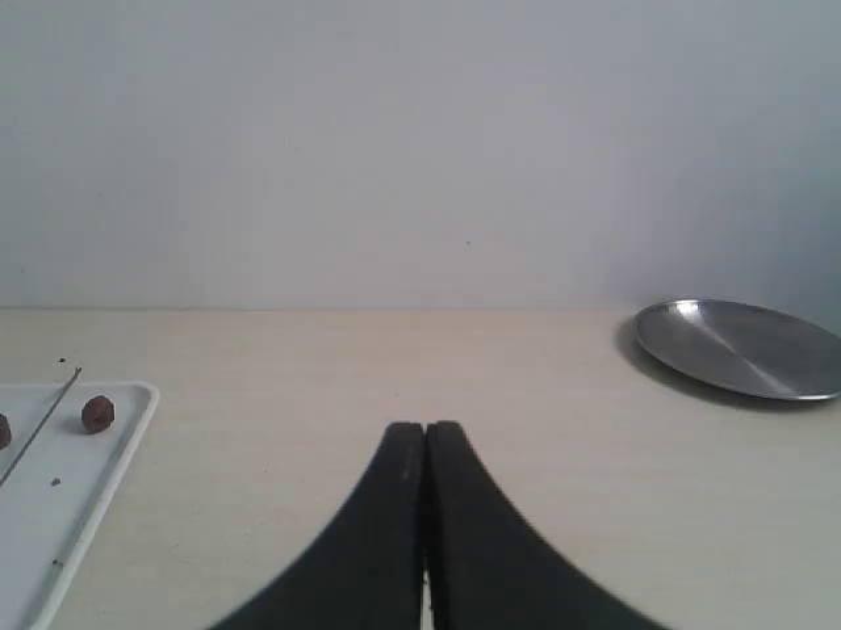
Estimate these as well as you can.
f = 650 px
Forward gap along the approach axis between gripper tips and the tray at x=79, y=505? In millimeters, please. 229mm
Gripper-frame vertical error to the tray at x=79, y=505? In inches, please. down 7.5in
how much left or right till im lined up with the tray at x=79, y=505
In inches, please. left 8.1in
